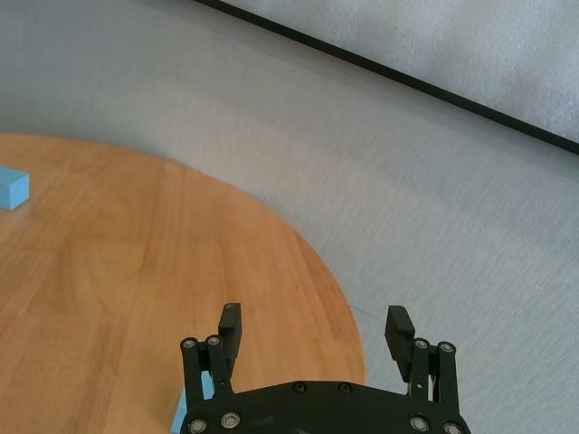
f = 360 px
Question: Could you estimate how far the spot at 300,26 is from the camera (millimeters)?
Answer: 448 millimeters or so.

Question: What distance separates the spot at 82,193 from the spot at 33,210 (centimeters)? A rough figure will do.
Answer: Around 6 centimeters, point to point.

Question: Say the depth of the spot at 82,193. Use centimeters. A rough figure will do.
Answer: Its depth is about 43 centimeters.

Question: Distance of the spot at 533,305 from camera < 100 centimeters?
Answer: Yes.

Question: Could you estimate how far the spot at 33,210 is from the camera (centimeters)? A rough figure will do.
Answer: Looks like 38 centimeters.

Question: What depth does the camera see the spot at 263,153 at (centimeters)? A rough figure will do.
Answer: The spot at 263,153 sits about 55 centimeters away.

